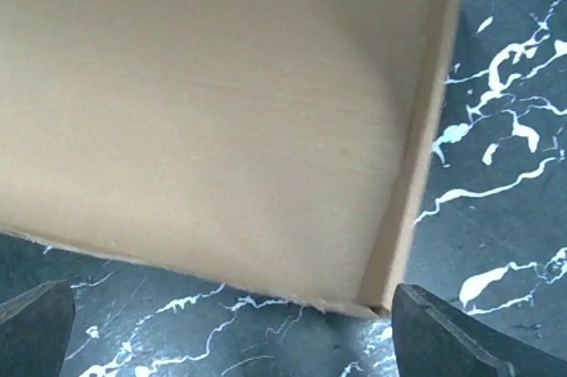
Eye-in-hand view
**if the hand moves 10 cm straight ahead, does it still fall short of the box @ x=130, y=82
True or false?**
true

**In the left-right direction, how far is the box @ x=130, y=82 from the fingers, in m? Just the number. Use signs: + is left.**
0.058

